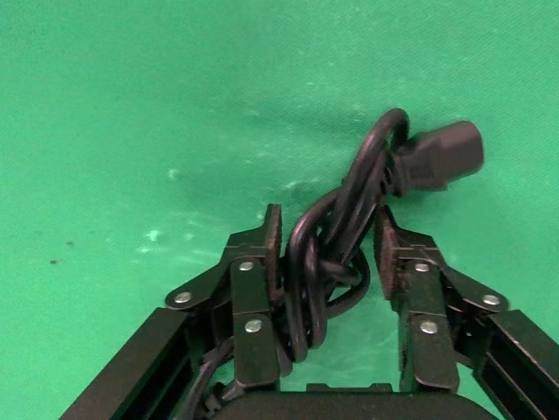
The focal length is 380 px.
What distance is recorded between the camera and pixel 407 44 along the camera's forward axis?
0.462 ft

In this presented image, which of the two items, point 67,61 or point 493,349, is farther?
point 67,61

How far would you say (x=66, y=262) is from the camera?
0.543ft

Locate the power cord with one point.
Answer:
[348, 224]

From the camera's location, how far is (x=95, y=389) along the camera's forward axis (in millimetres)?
79

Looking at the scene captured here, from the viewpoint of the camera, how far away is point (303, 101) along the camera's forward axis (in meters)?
0.148

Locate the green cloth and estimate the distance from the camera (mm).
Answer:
[93, 113], 152 mm

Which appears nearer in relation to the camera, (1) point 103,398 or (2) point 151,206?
(1) point 103,398

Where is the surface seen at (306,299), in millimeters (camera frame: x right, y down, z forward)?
(10, 34, 144)

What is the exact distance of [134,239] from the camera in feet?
0.533

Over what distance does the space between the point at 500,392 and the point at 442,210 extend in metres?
0.078

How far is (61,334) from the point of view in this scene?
0.173 meters

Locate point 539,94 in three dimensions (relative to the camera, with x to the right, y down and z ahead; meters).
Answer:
(0.103, -0.046, 0.142)

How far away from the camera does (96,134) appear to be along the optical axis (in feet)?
0.503

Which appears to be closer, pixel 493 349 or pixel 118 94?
pixel 493 349

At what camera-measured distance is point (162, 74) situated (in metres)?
0.148

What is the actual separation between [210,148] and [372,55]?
7.2cm

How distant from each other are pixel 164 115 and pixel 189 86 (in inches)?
0.59

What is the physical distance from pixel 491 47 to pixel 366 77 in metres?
0.049
